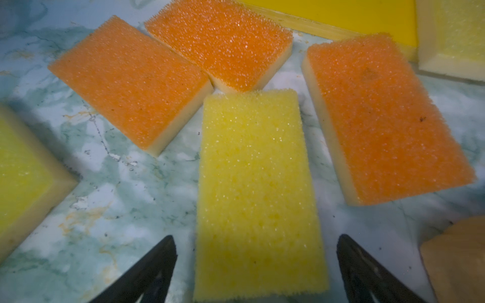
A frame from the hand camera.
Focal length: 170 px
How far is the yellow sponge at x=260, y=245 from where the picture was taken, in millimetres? I'd estimate 94 millimetres.
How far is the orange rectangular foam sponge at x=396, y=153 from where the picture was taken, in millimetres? I'd estimate 108 millimetres.
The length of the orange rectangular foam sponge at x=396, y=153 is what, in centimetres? 11.9 centimetres, roughly.
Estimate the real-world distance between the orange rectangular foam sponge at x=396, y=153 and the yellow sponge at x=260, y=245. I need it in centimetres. That's roughly 10.1 centimetres.
